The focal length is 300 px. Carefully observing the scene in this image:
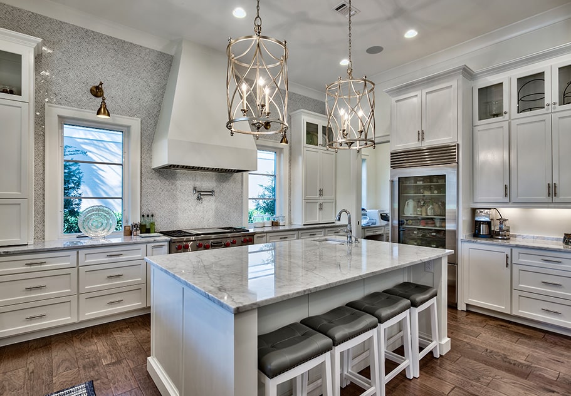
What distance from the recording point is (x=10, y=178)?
9.16ft

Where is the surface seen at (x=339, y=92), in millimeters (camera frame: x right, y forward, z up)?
(493, 2713, 970)

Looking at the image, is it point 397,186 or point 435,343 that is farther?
point 397,186

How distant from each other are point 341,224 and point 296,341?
4181 millimetres

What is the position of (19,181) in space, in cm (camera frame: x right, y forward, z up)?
(-254, 283, 16)

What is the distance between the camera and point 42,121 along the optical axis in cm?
318

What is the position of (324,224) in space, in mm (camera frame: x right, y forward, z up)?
(723, 5426, -482)

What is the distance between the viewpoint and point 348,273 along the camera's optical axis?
1.82m

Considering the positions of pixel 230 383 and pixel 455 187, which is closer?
pixel 230 383

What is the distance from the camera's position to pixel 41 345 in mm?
2729

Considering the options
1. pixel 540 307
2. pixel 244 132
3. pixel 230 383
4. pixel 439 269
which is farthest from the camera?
pixel 540 307

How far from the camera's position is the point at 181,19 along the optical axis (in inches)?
135

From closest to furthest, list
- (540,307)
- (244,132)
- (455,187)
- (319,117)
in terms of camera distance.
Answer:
(244,132)
(540,307)
(455,187)
(319,117)

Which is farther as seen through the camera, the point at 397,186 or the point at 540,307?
the point at 397,186

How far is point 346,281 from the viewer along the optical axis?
5.63 ft

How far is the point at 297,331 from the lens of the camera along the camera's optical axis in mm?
1652

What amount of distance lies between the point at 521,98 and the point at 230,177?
3.85 metres

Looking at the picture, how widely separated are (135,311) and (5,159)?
2.00 metres

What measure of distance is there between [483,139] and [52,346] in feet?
16.8

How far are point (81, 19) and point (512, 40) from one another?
5.14 metres

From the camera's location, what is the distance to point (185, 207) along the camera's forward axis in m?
4.13

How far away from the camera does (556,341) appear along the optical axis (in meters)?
2.84

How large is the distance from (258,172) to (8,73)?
10.6 ft
